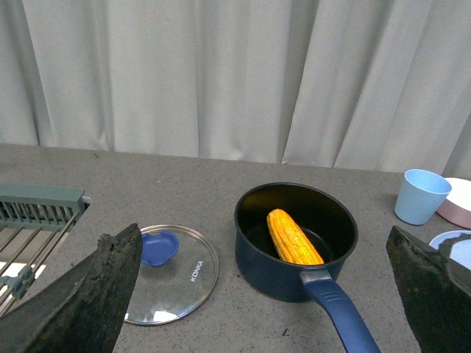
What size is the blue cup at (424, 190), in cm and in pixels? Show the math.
Actual span: about 10.4 cm
Edge pixels: (413, 225), (431, 172)
Apparent span = sqrt((431 - 413)^2 + (225 - 172)^2) = 56 px
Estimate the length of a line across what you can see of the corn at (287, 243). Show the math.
Actual span: about 4.7 cm
Edge pixels: (277, 251), (303, 232)
Apparent span = sqrt((303 - 277)^2 + (251 - 232)^2) = 32 px
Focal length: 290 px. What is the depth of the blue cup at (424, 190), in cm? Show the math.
Depth = focal length * actual span / apparent span = 290 * 10.4 / 56 = 53.9 cm
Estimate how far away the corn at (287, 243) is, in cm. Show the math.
Depth = focal length * actual span / apparent span = 290 * 4.7 / 32 = 42.6 cm
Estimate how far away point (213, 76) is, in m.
0.613
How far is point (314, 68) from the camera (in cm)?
56.4
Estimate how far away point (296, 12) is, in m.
0.539
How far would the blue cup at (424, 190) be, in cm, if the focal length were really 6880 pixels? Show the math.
Depth = focal length * actual span / apparent span = 6880 * 10.4 / 56 = 1277.7 cm
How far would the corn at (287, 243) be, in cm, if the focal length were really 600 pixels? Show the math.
Depth = focal length * actual span / apparent span = 600 * 4.7 / 32 = 88.1 cm
